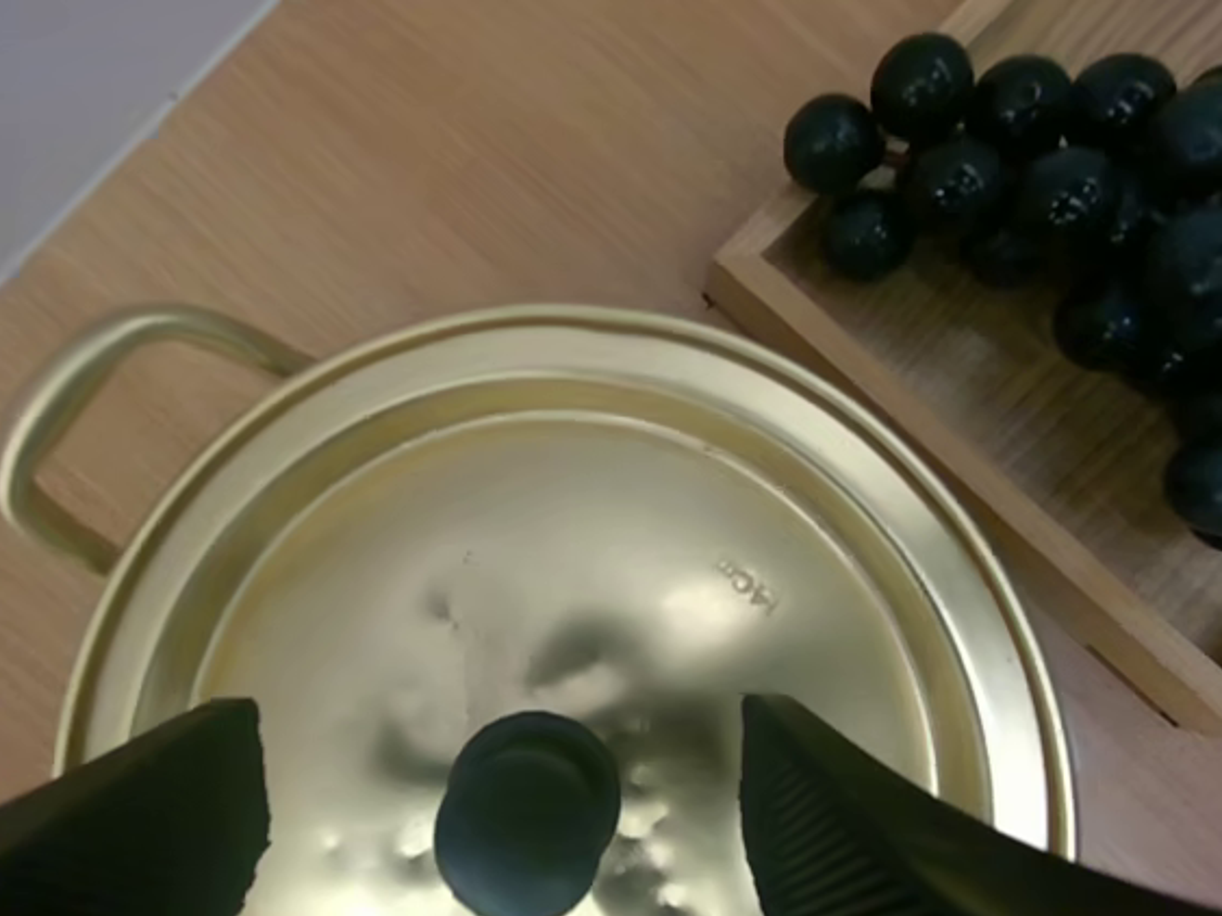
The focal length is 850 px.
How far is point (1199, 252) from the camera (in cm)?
15.3
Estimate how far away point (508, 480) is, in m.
0.152
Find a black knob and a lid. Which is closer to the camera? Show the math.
Black knob: at (528, 808), depth ~ 11.6 cm
Lid: at (621, 522), depth ~ 14.9 cm
Comparison: 11.6 < 14.9
Closer to the camera: black knob
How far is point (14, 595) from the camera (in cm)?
22.8
